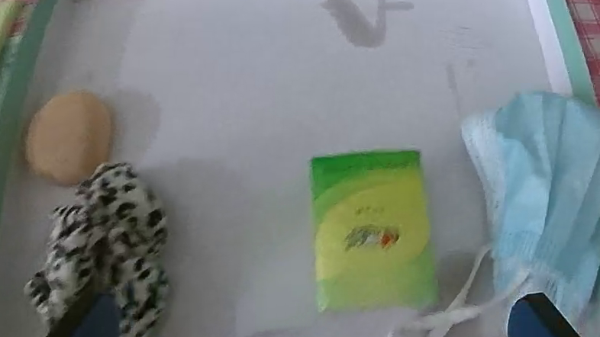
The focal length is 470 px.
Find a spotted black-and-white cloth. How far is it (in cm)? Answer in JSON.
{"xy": [108, 240], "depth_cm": 17.0}
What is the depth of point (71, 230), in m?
0.17
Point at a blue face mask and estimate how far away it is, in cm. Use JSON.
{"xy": [549, 154], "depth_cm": 17.2}
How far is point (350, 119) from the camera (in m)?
0.22
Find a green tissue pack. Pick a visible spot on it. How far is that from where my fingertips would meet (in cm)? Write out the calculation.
Where the fingertips would meet: at (313, 286), depth: about 12.9 cm
Green tissue pack: at (370, 206), depth: about 18.1 cm
Forward = object depth - fingertip depth = 18.1 - 12.9 = 5.2 cm
Right of the fingertips: about 2.3 cm
Down from the fingertips: about -1.7 cm
Total distance = sqrt(forward^2 + right^2 + down^2) = sqrt(5.2^2 + 2.3^2 + (-1.7)^2) = 5.9 cm
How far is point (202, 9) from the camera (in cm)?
24.9
